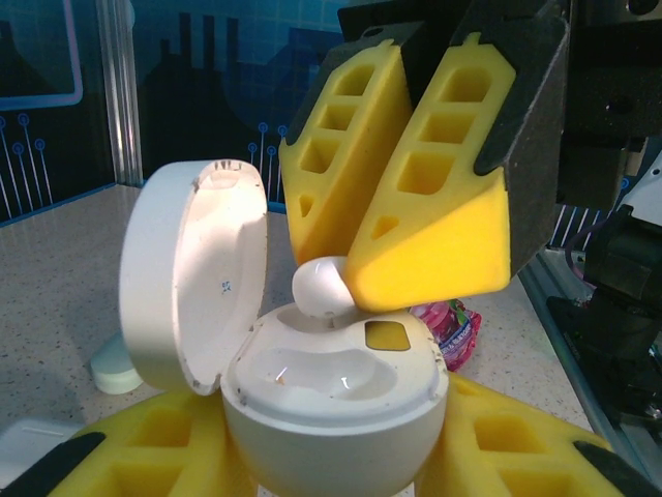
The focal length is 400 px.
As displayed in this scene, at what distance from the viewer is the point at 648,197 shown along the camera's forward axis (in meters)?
0.350

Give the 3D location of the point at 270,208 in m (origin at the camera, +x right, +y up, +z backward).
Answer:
(-0.112, 0.073, -0.749)

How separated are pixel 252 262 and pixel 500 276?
0.060 m

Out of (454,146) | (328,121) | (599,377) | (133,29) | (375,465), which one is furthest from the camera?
(133,29)

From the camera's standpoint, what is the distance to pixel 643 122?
105 millimetres

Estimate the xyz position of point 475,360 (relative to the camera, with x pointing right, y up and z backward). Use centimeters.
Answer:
(14.1, -11.0, -39.2)

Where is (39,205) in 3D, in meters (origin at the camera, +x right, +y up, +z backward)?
(-0.463, 0.067, -0.633)

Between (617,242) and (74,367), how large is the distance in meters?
0.480

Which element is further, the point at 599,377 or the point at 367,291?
the point at 599,377

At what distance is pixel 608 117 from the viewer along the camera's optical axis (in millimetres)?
109

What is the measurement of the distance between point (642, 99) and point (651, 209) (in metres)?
0.316

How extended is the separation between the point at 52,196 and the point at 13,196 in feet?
0.220

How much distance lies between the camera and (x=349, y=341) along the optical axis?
0.247ft

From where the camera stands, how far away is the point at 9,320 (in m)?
0.369

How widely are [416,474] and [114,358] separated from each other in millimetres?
306

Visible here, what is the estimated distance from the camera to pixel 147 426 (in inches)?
2.53

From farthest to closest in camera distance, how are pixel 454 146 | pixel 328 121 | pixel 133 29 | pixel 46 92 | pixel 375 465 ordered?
pixel 133 29, pixel 46 92, pixel 328 121, pixel 454 146, pixel 375 465

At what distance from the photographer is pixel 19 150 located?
583mm

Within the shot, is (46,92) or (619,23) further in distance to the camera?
(46,92)

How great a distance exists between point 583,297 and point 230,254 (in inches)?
22.43

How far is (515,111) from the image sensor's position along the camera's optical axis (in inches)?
3.07

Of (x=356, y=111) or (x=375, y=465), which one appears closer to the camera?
(x=375, y=465)

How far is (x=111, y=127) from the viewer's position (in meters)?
0.746
